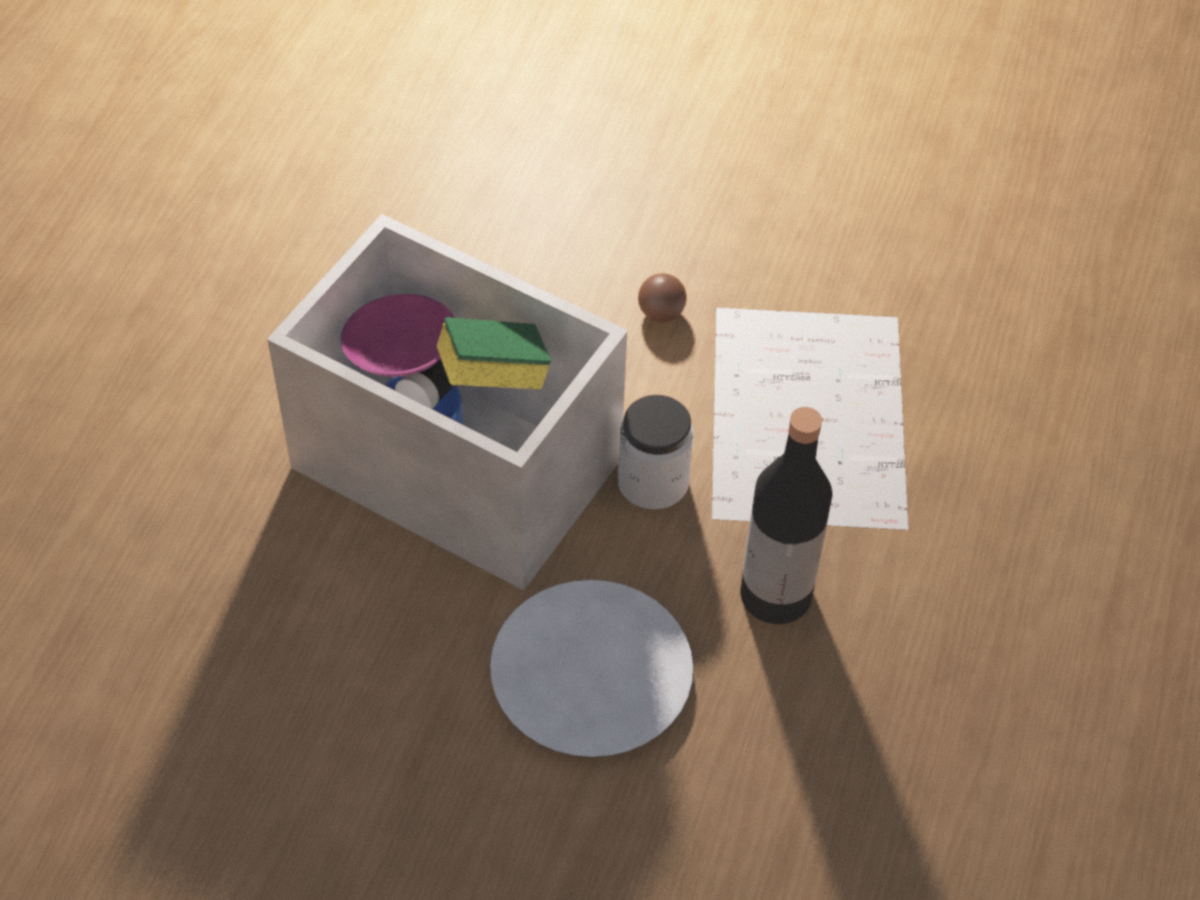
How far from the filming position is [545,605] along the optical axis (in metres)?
2.018

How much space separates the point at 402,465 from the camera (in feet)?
6.528

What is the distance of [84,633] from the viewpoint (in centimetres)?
200.2

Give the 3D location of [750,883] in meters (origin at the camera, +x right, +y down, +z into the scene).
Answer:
(0.143, 0.411, 1.854)

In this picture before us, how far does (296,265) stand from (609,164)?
40.7 cm

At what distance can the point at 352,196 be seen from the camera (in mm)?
2371

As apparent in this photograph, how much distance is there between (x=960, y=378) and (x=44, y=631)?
1.037m

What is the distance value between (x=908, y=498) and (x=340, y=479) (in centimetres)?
61.3

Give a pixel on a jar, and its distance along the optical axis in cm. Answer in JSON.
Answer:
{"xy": [655, 451], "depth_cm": 202.1}

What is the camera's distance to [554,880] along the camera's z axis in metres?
1.852

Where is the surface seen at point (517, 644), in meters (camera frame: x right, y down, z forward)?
(-0.084, 0.198, 1.991)

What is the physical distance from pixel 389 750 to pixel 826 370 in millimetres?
673

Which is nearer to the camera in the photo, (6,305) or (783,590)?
(783,590)

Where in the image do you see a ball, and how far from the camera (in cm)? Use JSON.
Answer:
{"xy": [662, 297], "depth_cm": 221.9}

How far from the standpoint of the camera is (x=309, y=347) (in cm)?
201.5

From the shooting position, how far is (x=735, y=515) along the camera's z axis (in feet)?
6.903

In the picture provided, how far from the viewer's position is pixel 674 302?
222.3cm

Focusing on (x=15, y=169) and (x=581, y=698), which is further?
(x=15, y=169)

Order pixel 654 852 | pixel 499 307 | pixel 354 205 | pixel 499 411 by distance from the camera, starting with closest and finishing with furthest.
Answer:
pixel 654 852 → pixel 499 307 → pixel 499 411 → pixel 354 205
